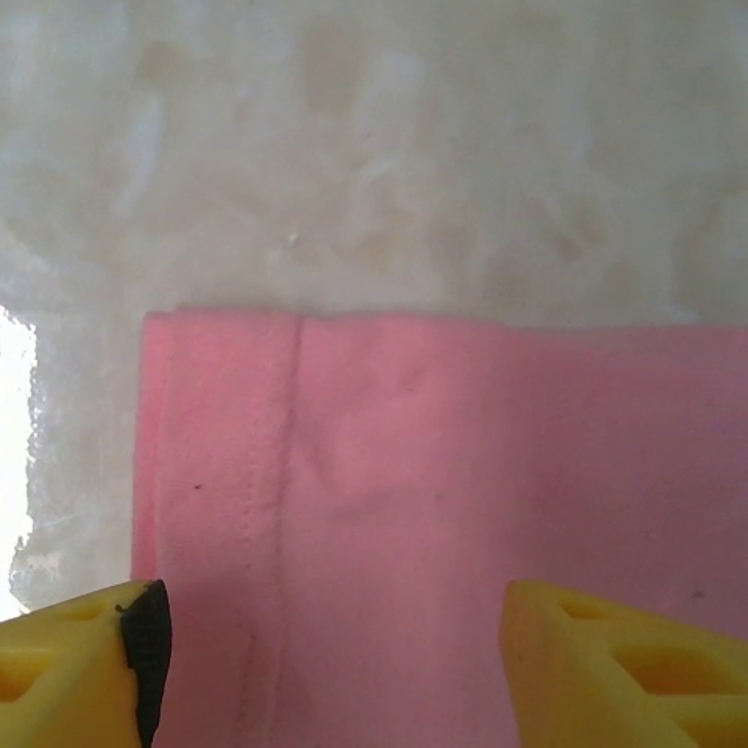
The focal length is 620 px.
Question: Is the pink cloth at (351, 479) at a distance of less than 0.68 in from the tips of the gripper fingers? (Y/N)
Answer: N.

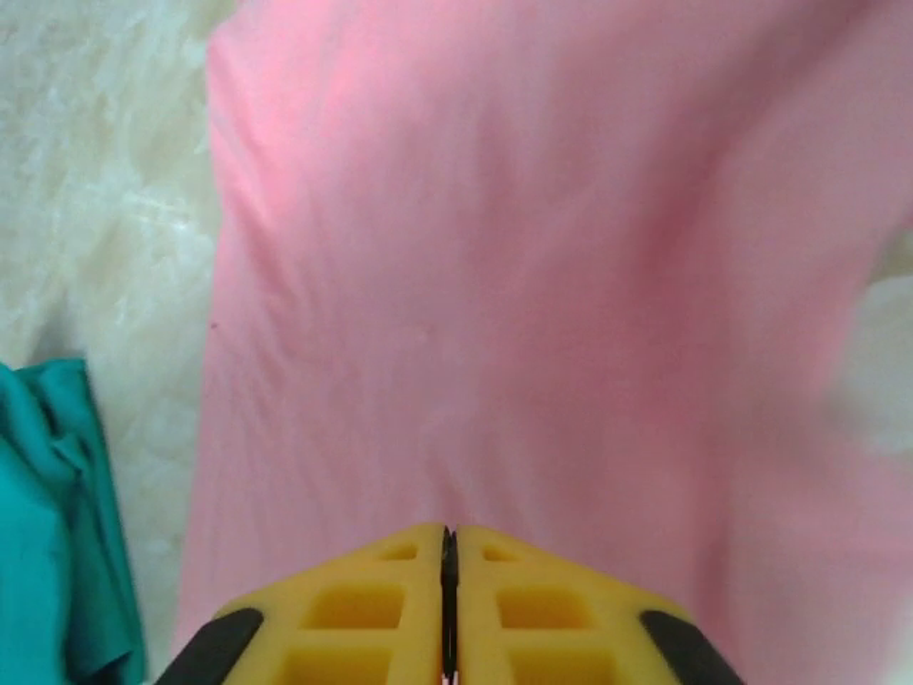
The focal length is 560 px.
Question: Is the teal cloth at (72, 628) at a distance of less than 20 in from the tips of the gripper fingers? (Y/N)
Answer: Y.

